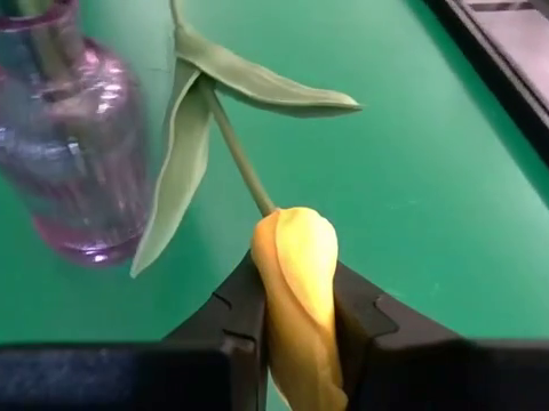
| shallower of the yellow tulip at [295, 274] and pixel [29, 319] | the yellow tulip at [295, 274] |
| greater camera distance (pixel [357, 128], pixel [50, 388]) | pixel [357, 128] |
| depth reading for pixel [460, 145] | 11.8 in |
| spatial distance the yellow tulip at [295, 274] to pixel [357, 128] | 8.9 in |
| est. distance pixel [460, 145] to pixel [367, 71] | 3.8 in |
